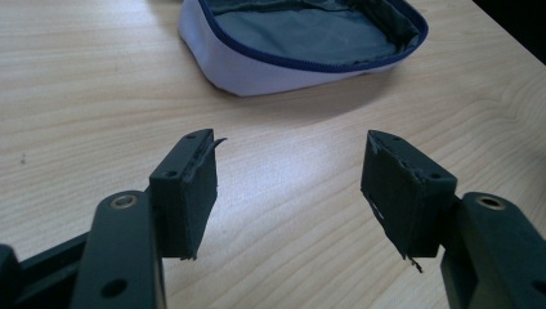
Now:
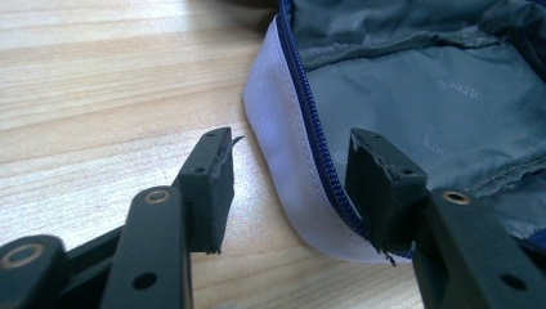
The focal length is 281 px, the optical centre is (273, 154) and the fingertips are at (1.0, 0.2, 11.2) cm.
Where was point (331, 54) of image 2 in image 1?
[231, 5]
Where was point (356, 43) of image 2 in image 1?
[248, 2]
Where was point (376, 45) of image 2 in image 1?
[263, 4]
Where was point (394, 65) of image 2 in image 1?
[277, 16]
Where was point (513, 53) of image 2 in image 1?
[360, 15]
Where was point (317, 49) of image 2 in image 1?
[221, 1]
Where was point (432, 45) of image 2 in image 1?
[303, 8]
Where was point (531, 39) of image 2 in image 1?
[369, 6]
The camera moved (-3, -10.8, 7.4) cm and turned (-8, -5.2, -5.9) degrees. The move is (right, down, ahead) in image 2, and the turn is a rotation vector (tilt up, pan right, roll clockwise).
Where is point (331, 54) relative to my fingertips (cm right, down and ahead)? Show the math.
Match in image 1: (231, 5)
Lens distortion: small
With the camera's turn undone = (231, 5) rotated by (8, 5.2, 5.9) degrees = (273, -51)
Disparity in y = -51 - 54 = -105 px
Pixels from centre = -51 - 154 = -205 px
Depth = (focal length × move down - pixels from centre × move ahead) / disparity = (281 × (-10.8) - (-205) × 7.4) / (-105) = (-3034.8 - (-1517)) / (-105) = -1517.8 / (-105) = 14.5 cm
Right of the camera = (x - centre x) × depth / focal length = (331 - 273) × 14.5 / 281 = 3.0 cm
Down from the camera = (y - centre y) × depth / focal length = (54 - 154) × 14.5 / 281 = -5.2 cm
From the fingertips = (right, down, depth) - fingertips = (3.0, -5.2, 14.5) - (1.0, 0.2, 11.2) = (2.0, -5.4, 3.3) cm
If I closed now, would that point be between the fingertips? no
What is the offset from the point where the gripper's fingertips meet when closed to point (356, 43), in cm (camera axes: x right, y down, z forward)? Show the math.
Match in image 1: (248, 2)
Lens distortion: small
With the camera's turn undone = (248, 2) rotated by (8, 5.2, 5.9) degrees = (292, -54)
Disparity in y = -54 - 43 = -97 px
Pixels from centre = -54 - 154 = -208 px
Depth = (focal length × move down - pixels from centre × move ahead) / disparity = (281 × (-10.8) - (-208) × 7.4) / (-97) = (-3034.8 - (-1539.2)) / (-97) = -1495.6 / (-97) = 15.4 cm
Right of the camera = (x - centre x) × depth / focal length = (356 - 273) × 15.4 / 281 = 4.5 cm
Down from the camera = (y - centre y) × depth / focal length = (43 - 154) × 15.4 / 281 = -6.1 cm
From the fingertips = (right, down, depth) - fingertips = (4.5, -6.1, 15.4) - (1.0, 0.2, 11.2) = (3.5, -6.3, 4.2) cm
If I closed now, would that point be between the fingertips? no
